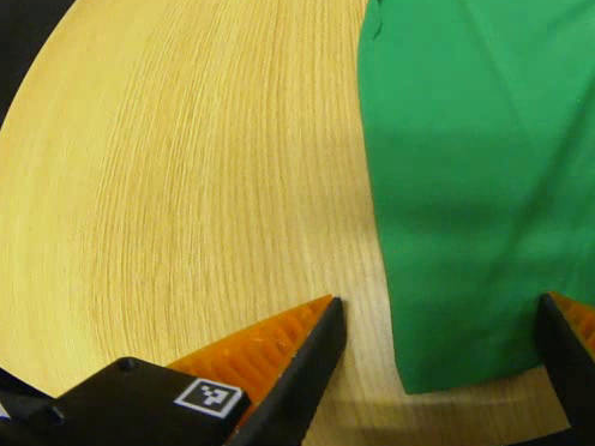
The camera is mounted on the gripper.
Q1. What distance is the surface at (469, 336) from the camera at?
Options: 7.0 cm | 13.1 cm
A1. 13.1 cm

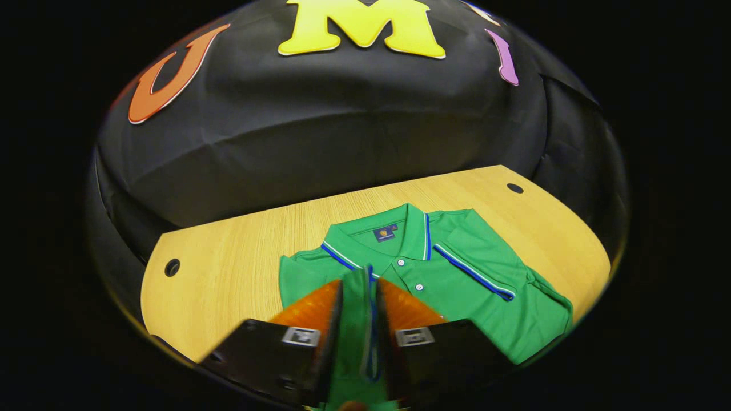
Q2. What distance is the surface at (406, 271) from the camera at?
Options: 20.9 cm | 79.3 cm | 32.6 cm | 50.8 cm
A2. 20.9 cm

